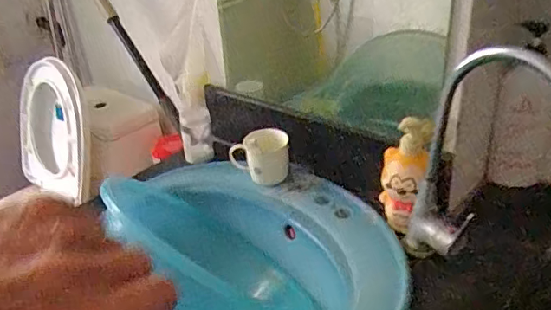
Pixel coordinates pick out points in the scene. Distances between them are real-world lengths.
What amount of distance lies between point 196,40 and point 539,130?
0.791 metres

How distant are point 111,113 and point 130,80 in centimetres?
14.8

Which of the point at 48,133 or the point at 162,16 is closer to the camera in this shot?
the point at 162,16

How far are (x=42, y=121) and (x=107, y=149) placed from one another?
18.8 cm

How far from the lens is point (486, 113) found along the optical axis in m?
0.864

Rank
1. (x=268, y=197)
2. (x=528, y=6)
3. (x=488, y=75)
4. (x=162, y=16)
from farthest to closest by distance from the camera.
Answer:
1. (x=162, y=16)
2. (x=268, y=197)
3. (x=488, y=75)
4. (x=528, y=6)

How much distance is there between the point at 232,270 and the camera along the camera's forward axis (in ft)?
2.973

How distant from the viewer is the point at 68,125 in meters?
1.415

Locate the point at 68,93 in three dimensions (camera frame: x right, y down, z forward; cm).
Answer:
(-53.2, -15.6, 134.3)

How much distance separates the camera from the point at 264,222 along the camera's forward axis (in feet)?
2.941

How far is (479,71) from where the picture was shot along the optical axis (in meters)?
0.826

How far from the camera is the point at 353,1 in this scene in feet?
8.667

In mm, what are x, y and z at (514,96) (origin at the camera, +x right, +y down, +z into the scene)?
(381, -93, 837)

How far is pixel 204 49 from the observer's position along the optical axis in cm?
132.4

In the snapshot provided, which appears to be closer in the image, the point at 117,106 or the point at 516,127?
the point at 516,127

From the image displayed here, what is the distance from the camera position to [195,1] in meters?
1.092

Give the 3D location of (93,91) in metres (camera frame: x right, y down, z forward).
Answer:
(-0.514, -0.179, 1.478)

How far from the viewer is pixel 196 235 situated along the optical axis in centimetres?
92.5

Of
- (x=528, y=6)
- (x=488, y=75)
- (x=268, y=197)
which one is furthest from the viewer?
(x=268, y=197)

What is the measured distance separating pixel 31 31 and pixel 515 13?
1.462 metres

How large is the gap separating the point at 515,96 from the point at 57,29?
1284 mm

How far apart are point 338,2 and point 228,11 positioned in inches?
23.95

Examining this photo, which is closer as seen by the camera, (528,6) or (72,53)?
(528,6)
